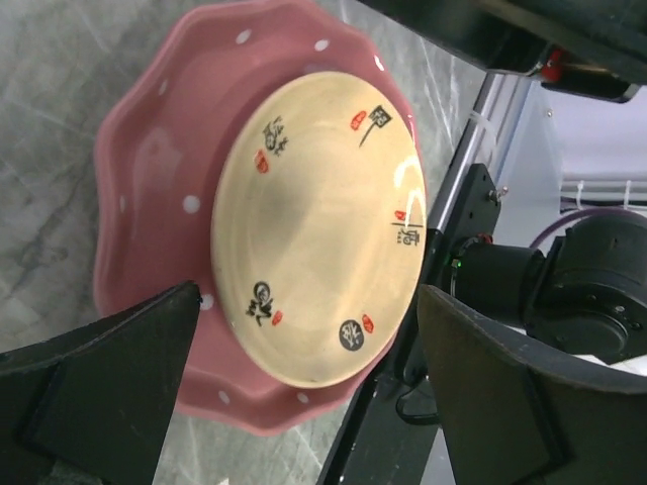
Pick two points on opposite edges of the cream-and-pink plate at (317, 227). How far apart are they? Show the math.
Real span ≈ 14.5 cm
Opposite edges: (318, 73), (318, 387)
Span in pixels = 387 − 73 = 314 px
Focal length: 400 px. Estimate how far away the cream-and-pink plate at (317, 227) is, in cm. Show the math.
Depth = focal length × real span ÷ span in pixels = 400 × 14.5 ÷ 314 = 18.5 cm
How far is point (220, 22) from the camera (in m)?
0.14
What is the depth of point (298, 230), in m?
0.19
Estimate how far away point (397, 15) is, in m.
0.17
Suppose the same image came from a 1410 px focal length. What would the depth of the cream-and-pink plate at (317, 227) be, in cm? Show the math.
Depth = focal length × real span ÷ span in pixels = 1410 × 14.5 ÷ 314 = 65.1 cm
